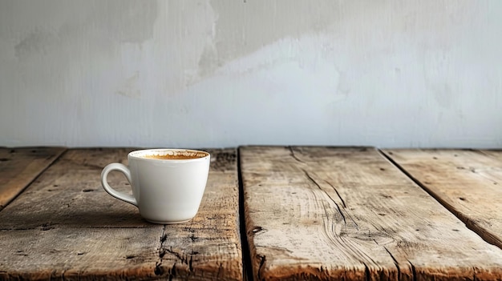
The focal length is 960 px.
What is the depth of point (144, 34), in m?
1.462
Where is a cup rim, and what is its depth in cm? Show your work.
Position in the image: (150, 150)
Endpoints: (127, 154), (210, 154)
Apparent size = 210 − 127 = 83 px
Actual size ≈ 8.3 cm
Depth = focal length × actual size / apparent size = 960 × 8.3 / 83 = 96.0 cm
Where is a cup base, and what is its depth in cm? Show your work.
Position in the image: (168, 222)
Endpoints: (146, 220), (191, 219)
Apparent size = √((191 − 146)² + (220 − 219)²) = 45 px
Actual size ≈ 4.5 cm
Depth = focal length × actual size / apparent size = 960 × 4.5 / 45 = 96.0 cm
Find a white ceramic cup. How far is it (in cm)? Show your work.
Position in the image: (163, 182)
Endpoints: (101, 182), (205, 183)
Apparent size = √((205 − 101)² + (183 − 182)²) = 104 px
Actual size ≈ 10.3 cm
Depth = focal length × actual size / apparent size = 960 × 10.3 / 104 = 95.1 cm
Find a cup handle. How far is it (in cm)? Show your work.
Position in the image: (113, 190)
Endpoints: (108, 164), (136, 206)
Apparent size = √((136 − 108)² + (206 − 164)²) = 50 px
Actual size ≈ 5.1 cm
Depth = focal length × actual size / apparent size = 960 × 5.1 / 50 = 97.9 cm
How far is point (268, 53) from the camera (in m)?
1.477
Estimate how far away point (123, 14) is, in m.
1.452
